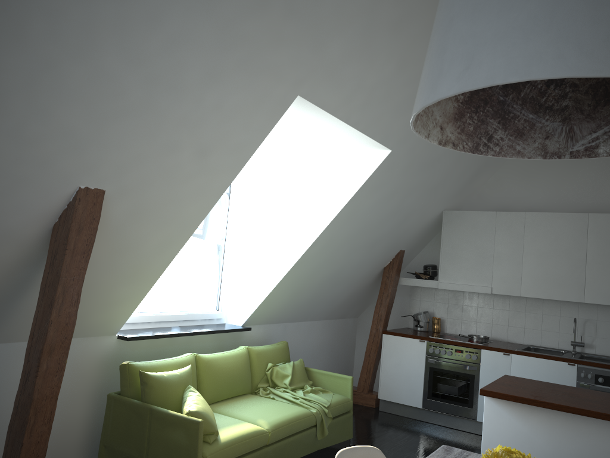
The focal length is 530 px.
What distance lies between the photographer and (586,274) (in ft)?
17.4

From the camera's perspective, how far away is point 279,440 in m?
3.84

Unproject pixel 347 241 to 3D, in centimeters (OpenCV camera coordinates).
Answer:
(41, 12, 514)

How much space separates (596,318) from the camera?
5.61 meters

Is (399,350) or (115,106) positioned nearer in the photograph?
(115,106)

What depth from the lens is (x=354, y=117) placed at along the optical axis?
3.72m

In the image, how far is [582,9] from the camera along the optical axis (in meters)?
1.00

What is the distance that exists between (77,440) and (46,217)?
1769 millimetres

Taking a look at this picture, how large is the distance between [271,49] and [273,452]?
107 inches

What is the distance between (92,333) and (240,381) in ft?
4.31

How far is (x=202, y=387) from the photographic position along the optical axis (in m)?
4.05

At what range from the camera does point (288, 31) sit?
2.78 metres

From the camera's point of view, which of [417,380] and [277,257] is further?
[417,380]

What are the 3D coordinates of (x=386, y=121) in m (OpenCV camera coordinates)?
(0.62, -0.82, 4.01)

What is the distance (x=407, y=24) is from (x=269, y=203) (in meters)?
2.20

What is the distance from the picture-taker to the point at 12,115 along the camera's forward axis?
2190mm

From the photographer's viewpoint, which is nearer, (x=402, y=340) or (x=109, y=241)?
(x=109, y=241)

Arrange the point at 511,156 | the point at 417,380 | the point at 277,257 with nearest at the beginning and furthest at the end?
the point at 511,156
the point at 277,257
the point at 417,380

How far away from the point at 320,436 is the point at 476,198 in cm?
356

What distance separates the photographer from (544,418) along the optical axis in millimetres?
3071

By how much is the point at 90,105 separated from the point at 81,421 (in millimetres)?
2309

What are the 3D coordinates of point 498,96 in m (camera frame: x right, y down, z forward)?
(0.59, -0.40, 1.62)

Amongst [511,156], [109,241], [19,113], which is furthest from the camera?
[109,241]
